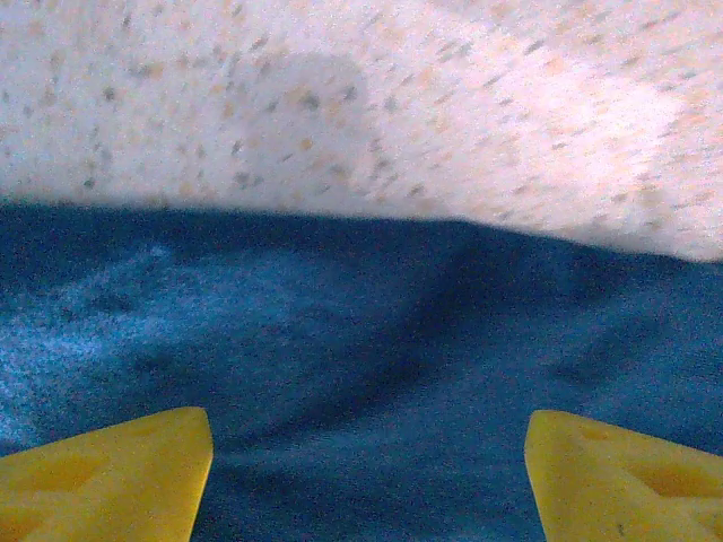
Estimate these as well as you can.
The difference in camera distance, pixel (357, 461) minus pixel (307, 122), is 3 cm.
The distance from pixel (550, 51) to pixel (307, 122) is 6 cm.
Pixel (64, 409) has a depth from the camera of 11 cm.
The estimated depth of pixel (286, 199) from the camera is 10 cm.
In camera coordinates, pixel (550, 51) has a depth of 10 cm.
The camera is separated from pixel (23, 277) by 9 cm.
